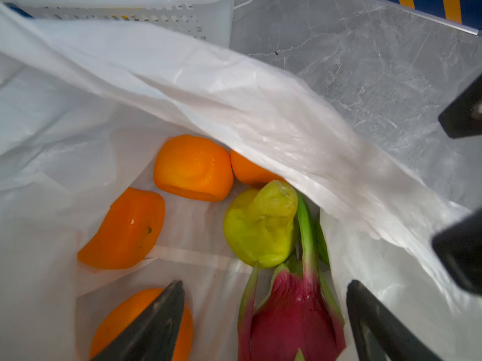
The orange at pixel 125,238 or the white basket at pixel 201,19: which one is nearer the fingertips?
[1] the orange
[2] the white basket
Answer: [1] the orange
Determine the lateral and vertical displacement of the end effector required to align it with the dragon fruit at pixel 293,327 in the gripper frame.
[1] 1.9 cm right; 5.4 cm up
[2] 1.9 cm right; 5.4 cm down
Answer: [2] 1.9 cm right; 5.4 cm down
How far away along the pointing direction is the dragon fruit at pixel 293,327 from the gripper fingertips?
Answer: 1.6 cm
